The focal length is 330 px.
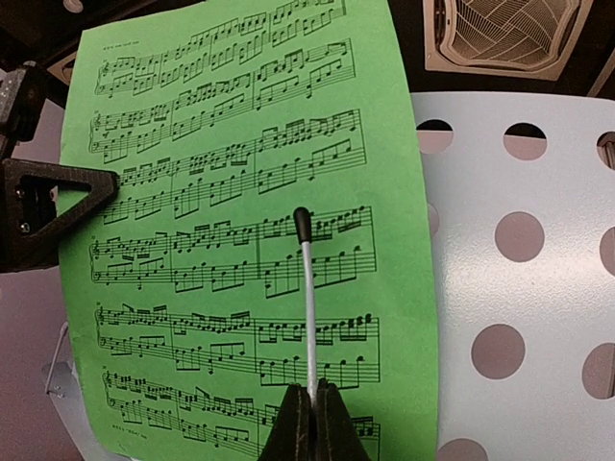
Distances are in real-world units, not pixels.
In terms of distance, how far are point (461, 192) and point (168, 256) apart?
0.143m

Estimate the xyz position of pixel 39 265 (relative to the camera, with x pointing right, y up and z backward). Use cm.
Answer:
(-15.4, -2.1, -14.3)

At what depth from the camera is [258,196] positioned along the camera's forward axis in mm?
139

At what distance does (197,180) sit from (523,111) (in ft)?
0.552

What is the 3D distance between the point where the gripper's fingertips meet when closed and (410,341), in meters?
0.038

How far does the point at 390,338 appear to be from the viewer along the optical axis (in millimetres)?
106

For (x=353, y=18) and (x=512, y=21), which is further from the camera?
(x=512, y=21)

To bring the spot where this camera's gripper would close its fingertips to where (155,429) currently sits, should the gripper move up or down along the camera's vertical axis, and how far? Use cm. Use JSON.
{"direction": "down", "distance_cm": 5.8}

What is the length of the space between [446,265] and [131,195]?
164 millimetres

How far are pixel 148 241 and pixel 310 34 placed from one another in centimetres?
13.4

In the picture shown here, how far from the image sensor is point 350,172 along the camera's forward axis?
12.1 centimetres

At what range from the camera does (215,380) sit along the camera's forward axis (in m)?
0.135

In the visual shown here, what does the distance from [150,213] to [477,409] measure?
0.177m

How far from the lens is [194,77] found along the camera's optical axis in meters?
0.170

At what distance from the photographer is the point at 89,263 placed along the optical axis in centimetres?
15.9

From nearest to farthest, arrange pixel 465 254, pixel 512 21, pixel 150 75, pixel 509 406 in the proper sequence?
pixel 509 406 < pixel 465 254 < pixel 150 75 < pixel 512 21

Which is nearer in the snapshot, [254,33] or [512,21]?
[254,33]

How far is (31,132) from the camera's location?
16.8 cm

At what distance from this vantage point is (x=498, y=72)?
1.712 metres

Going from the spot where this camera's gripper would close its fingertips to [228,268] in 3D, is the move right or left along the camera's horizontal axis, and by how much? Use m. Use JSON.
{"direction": "left", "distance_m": 0.037}

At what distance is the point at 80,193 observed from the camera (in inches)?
6.13

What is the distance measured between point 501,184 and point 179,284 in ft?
0.514

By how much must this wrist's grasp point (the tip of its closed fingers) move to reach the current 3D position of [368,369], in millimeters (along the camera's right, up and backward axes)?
(19, 3, -14)

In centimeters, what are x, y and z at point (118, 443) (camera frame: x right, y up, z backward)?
(-11.8, -13.3, -14.9)

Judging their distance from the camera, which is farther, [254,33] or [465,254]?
[254,33]

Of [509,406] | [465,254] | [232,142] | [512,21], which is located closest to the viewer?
[509,406]

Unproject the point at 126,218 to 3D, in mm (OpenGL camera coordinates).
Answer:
(-101, 6, -162)
